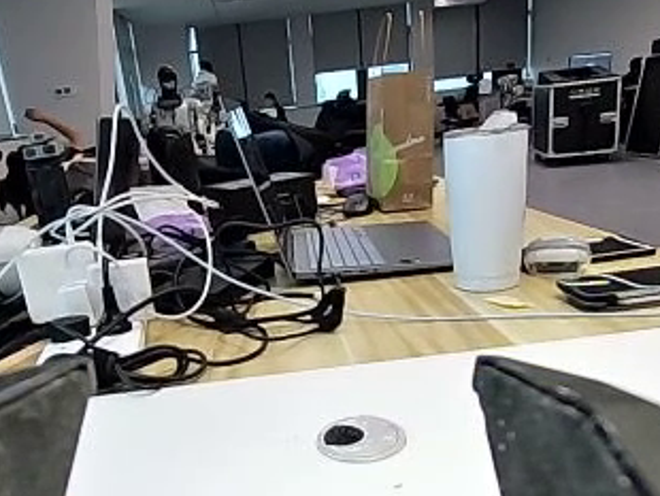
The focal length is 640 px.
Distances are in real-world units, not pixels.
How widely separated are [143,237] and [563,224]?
640 mm

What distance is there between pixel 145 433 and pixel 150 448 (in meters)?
0.023

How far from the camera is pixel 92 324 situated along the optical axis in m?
0.613

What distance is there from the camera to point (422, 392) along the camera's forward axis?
1.524 feet

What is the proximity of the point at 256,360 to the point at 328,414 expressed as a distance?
0.491 ft

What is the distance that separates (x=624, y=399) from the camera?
7.4cm

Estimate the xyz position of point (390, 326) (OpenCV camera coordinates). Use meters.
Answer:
(0.060, 0.078, 0.637)

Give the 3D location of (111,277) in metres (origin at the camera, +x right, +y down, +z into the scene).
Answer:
(-0.213, 0.029, 0.617)

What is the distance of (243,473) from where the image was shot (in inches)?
14.74

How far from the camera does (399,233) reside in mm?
1031

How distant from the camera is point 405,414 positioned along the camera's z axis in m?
0.436

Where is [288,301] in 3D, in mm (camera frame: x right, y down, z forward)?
(-49, 63, 750)

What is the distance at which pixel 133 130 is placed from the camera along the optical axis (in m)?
0.738

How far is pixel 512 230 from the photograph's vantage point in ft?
2.337

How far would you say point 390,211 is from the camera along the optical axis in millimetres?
1356
